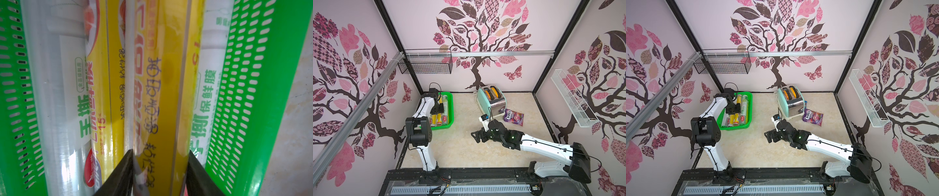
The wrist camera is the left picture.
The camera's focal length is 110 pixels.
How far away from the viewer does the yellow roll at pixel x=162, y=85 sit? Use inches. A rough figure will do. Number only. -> 2
